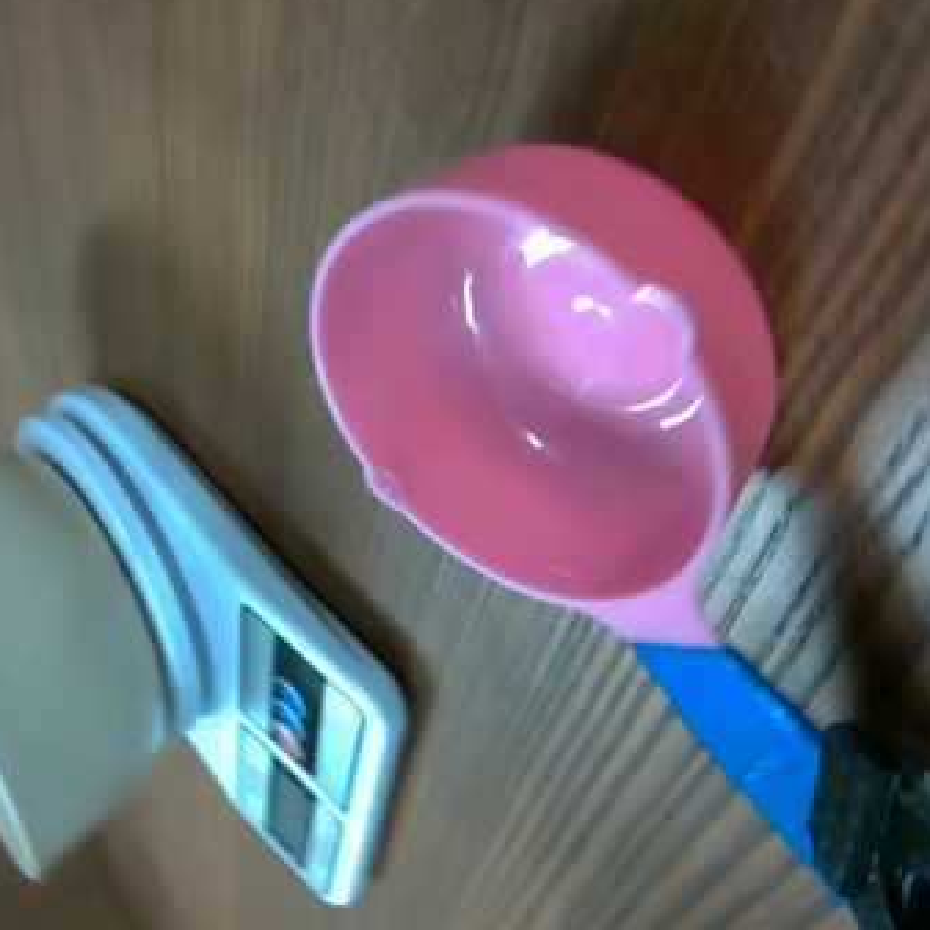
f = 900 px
Which vertical adjustment, up or down in the camera picture, aims the jaws straight at the pink scoop? -> Up
Quick one: depth of the pink scoop? -> 6.2 inches
I'm aiming for the pink scoop: left or right from here? -> Right
